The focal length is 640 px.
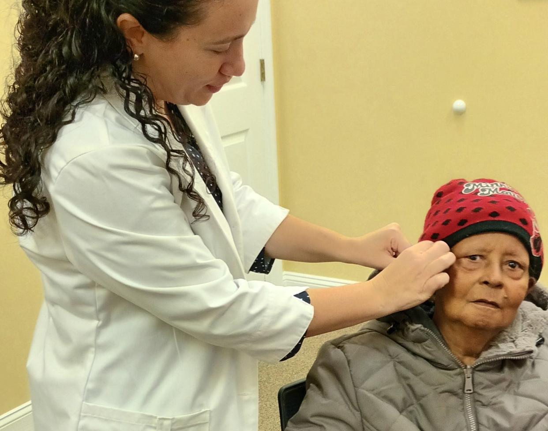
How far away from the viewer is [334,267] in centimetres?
302

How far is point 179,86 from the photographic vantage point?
103 cm

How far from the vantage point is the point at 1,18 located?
1894 millimetres

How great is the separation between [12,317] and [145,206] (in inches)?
54.4

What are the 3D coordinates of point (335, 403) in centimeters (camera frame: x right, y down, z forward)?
(12, 37, 126)

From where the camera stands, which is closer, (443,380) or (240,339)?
(240,339)

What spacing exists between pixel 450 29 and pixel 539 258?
1.35 m

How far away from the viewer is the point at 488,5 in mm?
2318

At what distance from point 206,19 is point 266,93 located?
1930mm

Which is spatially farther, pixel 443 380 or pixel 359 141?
pixel 359 141

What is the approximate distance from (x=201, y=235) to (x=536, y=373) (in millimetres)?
713

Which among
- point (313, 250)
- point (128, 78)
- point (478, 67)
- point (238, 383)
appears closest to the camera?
point (128, 78)

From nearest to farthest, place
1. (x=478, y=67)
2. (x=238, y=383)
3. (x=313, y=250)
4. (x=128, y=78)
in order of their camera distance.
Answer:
(x=128, y=78), (x=238, y=383), (x=313, y=250), (x=478, y=67)

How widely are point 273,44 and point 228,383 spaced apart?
196 cm

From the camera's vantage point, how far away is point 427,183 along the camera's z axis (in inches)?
104

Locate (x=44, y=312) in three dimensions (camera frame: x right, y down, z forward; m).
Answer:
(-0.44, 0.19, 1.25)

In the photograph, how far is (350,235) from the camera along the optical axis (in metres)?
2.91

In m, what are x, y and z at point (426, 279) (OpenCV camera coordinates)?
(0.28, 0.12, 1.17)

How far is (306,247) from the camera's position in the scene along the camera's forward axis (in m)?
1.46

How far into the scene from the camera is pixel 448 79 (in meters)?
2.47

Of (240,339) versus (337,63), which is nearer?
(240,339)

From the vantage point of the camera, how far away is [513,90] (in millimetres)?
2359

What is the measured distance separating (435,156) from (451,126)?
14 centimetres
